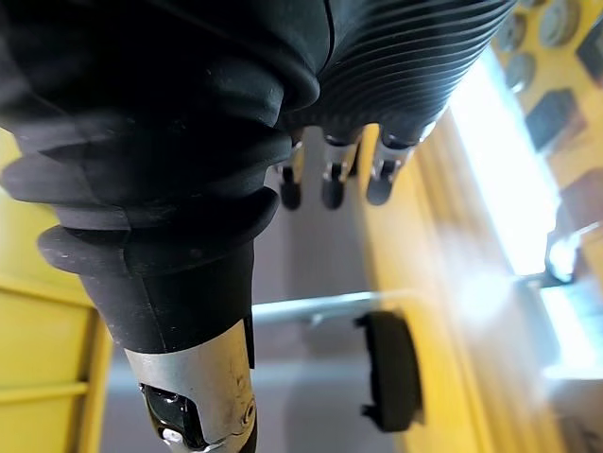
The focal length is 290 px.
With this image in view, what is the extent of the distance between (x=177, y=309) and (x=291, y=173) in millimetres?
113

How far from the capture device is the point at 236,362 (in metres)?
0.089

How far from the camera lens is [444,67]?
0.087 m

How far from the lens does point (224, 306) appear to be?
0.078 m

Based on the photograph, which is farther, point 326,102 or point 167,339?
point 326,102

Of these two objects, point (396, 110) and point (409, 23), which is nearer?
point (409, 23)

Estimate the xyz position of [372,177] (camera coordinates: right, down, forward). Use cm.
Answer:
(4.3, -2.9, 17.4)

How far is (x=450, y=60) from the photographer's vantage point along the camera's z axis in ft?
0.278

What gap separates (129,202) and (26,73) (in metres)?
0.023

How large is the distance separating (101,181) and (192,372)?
0.191 feet

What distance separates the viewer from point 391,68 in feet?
0.291

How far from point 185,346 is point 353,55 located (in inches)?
3.62

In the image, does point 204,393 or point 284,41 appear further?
point 204,393

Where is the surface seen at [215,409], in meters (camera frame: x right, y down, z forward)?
(-0.027, 0.057, 0.087)

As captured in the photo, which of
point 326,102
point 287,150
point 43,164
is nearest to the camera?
point 43,164

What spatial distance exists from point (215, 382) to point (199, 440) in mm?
21

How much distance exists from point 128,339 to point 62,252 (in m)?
0.030

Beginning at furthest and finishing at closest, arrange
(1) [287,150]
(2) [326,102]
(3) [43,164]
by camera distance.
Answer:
(2) [326,102], (1) [287,150], (3) [43,164]

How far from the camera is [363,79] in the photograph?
0.092 metres

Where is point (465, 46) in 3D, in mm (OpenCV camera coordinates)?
(44, -48, 80)

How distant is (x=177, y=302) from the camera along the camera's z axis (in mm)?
69

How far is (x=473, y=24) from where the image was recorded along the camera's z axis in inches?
3.02

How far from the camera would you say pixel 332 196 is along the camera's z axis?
19.9 cm
